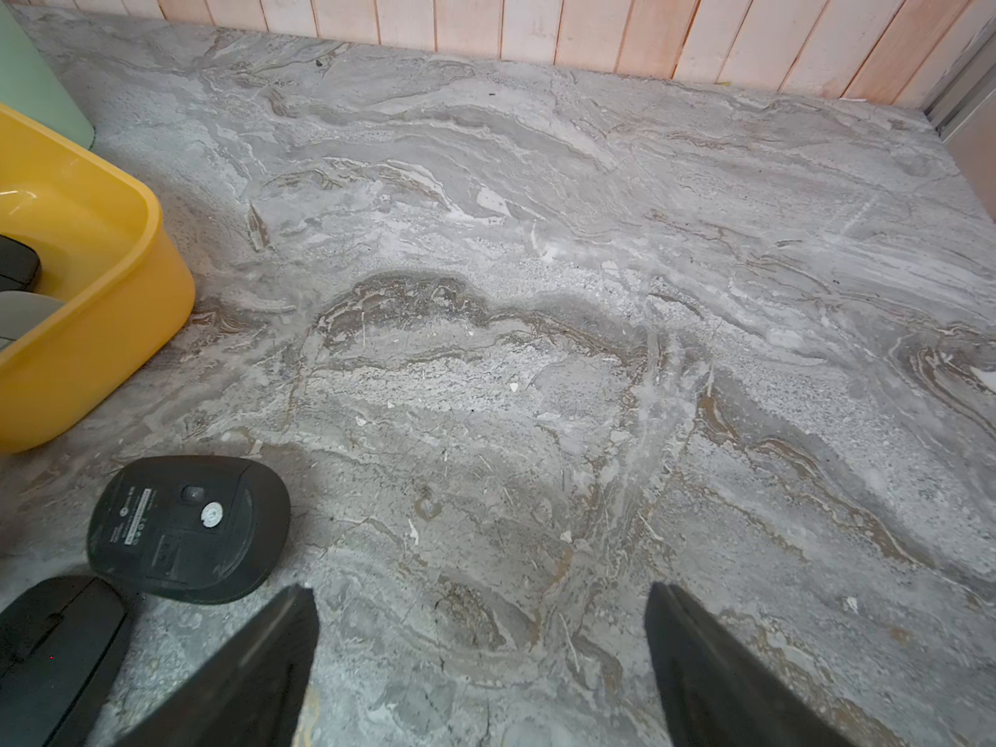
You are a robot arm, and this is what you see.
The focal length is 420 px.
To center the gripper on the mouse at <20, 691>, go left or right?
left
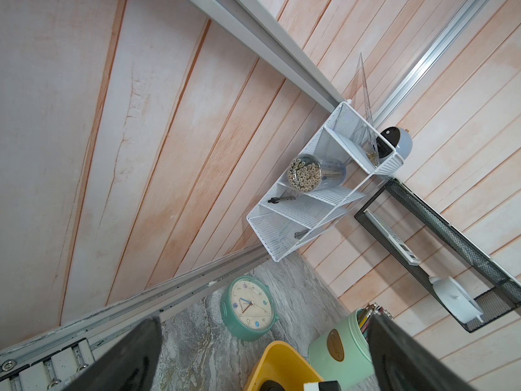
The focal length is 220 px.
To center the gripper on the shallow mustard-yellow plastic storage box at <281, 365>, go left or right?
right
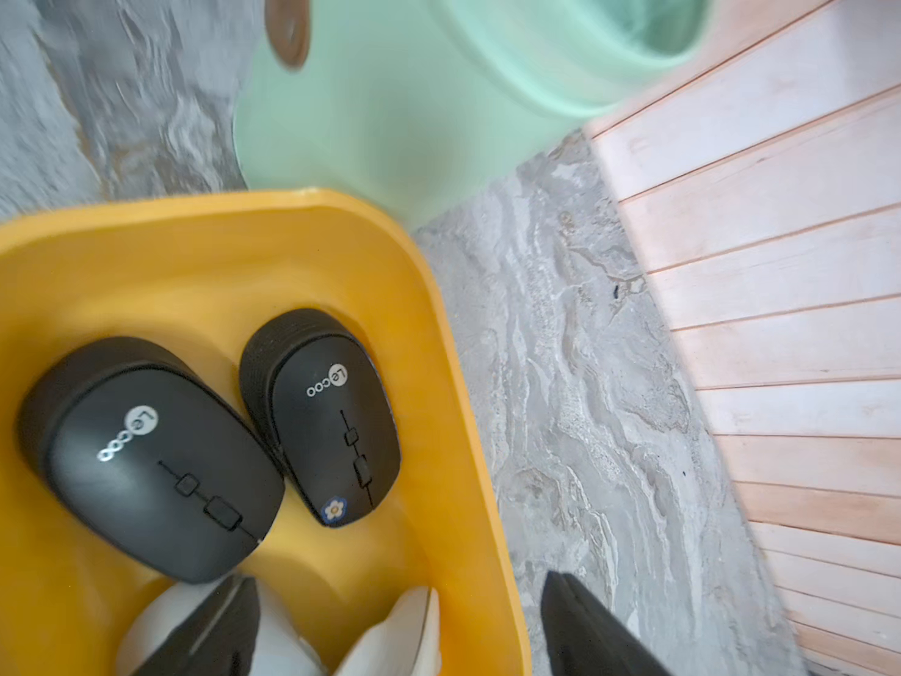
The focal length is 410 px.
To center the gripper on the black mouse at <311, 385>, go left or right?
left
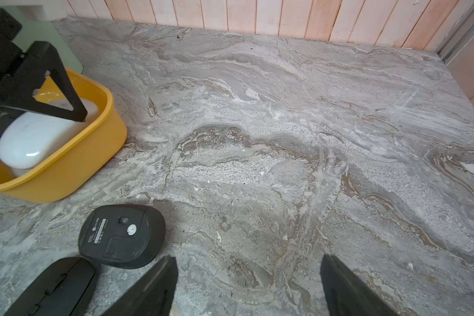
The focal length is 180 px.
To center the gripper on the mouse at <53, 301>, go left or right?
left
